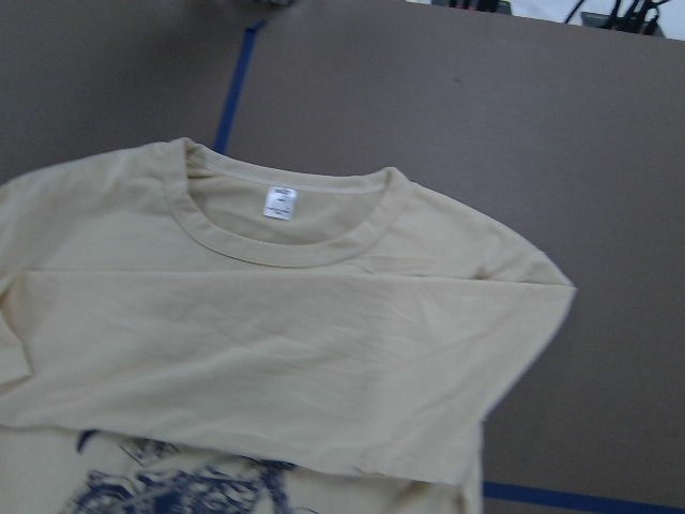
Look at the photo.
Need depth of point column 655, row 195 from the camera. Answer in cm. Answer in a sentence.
Point column 655, row 195 sits 40.2 cm from the camera.
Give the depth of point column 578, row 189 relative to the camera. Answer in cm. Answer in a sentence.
Point column 578, row 189 has a depth from the camera of 40.1 cm.
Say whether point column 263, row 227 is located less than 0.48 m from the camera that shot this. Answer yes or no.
Yes
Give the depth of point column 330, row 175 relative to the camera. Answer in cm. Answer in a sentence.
In this image, the depth of point column 330, row 175 is roughly 39.5 cm.
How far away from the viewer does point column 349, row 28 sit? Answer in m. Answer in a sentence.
Along the camera's viewing axis, point column 349, row 28 is 0.441 m out.
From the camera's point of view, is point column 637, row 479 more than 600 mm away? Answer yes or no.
No
